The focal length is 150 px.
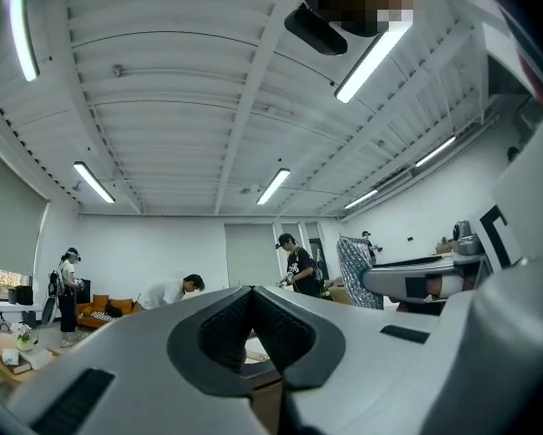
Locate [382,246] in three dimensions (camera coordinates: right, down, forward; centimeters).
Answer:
(351.9, 90.4, 409.6)

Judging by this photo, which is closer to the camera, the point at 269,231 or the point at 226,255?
the point at 226,255

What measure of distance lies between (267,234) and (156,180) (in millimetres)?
3025

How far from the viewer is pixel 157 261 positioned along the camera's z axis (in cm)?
254.9

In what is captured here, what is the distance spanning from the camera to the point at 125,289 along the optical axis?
6.548 feet

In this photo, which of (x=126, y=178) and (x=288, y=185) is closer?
(x=126, y=178)

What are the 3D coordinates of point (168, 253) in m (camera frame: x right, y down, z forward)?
(-2.250, 0.822, 2.719)

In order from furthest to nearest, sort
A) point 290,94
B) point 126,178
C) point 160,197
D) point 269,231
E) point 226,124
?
point 269,231 > point 160,197 > point 126,178 > point 226,124 > point 290,94

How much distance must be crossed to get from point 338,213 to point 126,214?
20.374ft

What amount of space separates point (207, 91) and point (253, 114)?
0.558m

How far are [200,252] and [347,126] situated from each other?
3685 mm

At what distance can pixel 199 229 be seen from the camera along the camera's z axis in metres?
3.249

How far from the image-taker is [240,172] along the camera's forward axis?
243.1cm

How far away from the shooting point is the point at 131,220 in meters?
2.529

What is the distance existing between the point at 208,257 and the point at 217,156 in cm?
224.9

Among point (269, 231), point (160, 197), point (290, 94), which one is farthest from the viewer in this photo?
point (269, 231)

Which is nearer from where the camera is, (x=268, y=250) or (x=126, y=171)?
(x=126, y=171)

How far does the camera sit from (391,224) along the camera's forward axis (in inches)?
151.90

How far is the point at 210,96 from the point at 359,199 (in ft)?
13.854

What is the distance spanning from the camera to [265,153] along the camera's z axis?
212.9cm

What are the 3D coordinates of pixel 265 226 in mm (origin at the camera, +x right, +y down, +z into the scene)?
(-179, 268, 4216)

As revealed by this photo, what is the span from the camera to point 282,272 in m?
3.891

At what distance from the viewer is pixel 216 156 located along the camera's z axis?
1.964m
